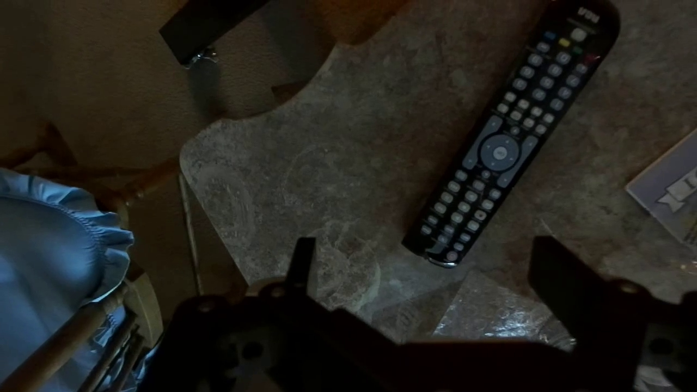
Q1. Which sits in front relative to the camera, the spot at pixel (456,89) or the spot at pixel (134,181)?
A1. spot at pixel (456,89)

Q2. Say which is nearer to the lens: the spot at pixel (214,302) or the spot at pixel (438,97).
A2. spot at pixel (214,302)

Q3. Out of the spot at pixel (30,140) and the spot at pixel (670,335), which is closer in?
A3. spot at pixel (670,335)

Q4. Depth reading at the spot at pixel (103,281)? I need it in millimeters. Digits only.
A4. 549

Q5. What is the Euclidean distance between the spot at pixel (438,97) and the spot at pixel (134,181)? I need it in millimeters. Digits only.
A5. 548

